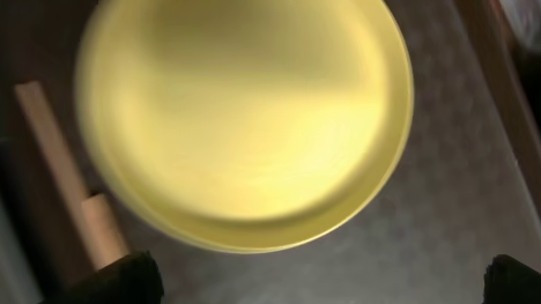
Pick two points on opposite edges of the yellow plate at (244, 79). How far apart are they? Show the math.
True size ≈ 20.3 cm
Edge pixels: (76, 91), (412, 91)
Size in the image = 412 - 76 = 336 px
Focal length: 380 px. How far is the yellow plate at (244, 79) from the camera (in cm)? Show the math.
Distance from the camera = focal length × true size / size in the image = 380 × 20.3 / 336 = 23.0 cm
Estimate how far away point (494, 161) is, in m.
0.27
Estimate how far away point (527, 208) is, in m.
0.27
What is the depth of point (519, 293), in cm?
8.0
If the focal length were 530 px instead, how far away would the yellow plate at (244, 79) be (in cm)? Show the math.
Distance from the camera = focal length × true size / size in the image = 530 × 20.3 / 336 = 32.0 cm
